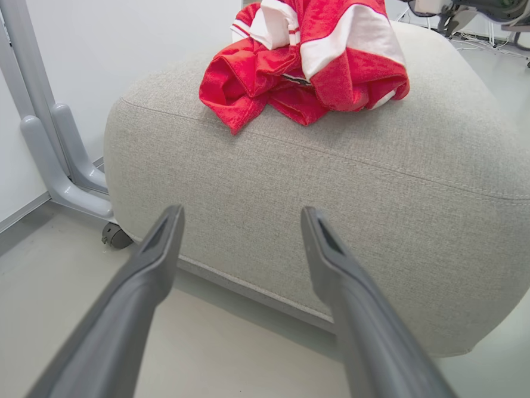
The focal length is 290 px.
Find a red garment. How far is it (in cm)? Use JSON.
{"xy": [312, 61], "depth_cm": 25.4}
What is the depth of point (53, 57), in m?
0.517
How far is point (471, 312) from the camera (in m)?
0.281
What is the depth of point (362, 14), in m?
0.234
